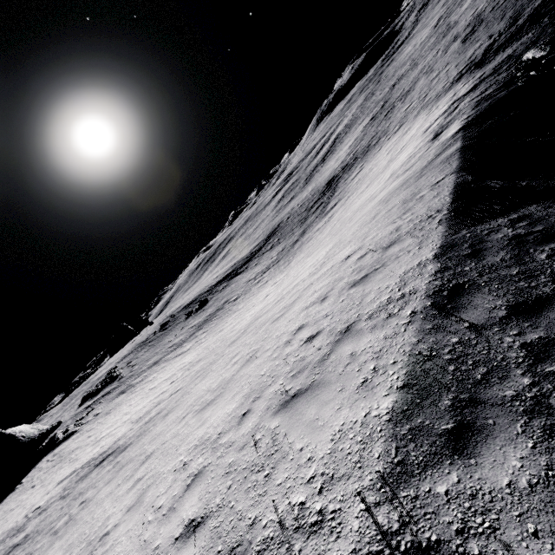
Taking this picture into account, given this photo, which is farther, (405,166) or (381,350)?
(405,166)

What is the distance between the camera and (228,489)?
434cm

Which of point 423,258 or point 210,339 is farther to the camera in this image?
point 210,339

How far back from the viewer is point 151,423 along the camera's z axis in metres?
11.8

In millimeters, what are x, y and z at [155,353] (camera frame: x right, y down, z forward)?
(-14956, 9314, 34062)

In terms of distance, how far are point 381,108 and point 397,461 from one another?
61.9m

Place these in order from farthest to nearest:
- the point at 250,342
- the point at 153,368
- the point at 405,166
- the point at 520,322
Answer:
1. the point at 153,368
2. the point at 405,166
3. the point at 250,342
4. the point at 520,322

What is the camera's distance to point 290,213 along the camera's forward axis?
52.4m

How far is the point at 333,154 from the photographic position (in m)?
62.2

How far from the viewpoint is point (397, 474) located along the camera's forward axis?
295cm

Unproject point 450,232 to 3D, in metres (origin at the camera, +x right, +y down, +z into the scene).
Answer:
(4.39, -1.13, 7.04)

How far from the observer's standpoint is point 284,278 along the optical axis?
22.0 metres

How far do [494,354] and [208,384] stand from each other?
8.98 metres

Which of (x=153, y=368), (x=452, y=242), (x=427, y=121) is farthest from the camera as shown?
(x=153, y=368)

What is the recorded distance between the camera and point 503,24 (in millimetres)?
28641

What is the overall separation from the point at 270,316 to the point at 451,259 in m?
8.06

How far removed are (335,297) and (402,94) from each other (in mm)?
50568

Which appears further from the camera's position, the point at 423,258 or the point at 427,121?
the point at 427,121

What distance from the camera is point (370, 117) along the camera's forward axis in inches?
2157

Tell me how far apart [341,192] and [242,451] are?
3425cm

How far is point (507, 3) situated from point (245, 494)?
5156 cm

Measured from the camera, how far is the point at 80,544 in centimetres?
652

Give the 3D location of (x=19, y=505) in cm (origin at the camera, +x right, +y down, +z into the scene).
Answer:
(-1469, 1296, 1580)
